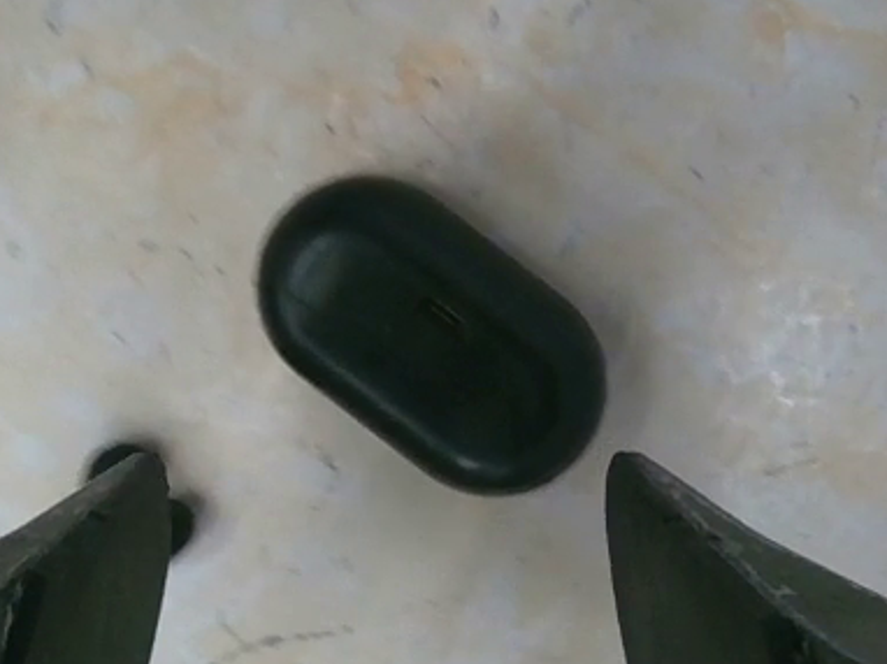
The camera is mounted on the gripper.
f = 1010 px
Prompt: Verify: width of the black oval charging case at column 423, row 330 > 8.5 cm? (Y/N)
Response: N

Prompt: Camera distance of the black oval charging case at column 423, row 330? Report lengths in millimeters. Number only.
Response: 172

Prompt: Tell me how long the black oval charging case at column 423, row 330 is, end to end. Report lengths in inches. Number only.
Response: 2.6

